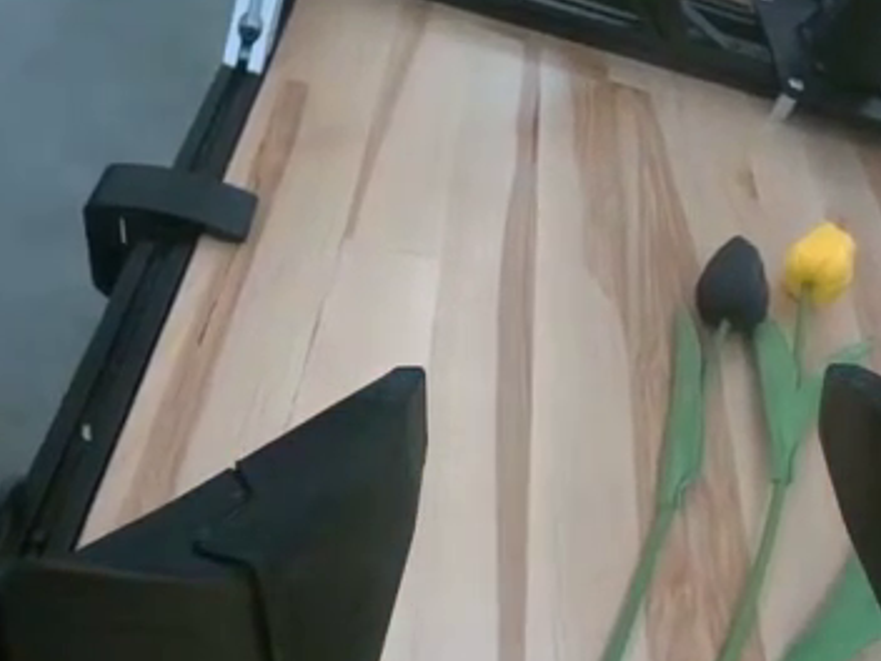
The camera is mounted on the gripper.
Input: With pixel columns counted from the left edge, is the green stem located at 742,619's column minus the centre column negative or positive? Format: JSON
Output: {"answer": "positive"}
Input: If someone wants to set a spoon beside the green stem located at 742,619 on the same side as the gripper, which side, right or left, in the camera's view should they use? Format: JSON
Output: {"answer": "left"}
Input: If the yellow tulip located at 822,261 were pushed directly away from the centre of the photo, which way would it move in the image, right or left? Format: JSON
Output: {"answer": "right"}
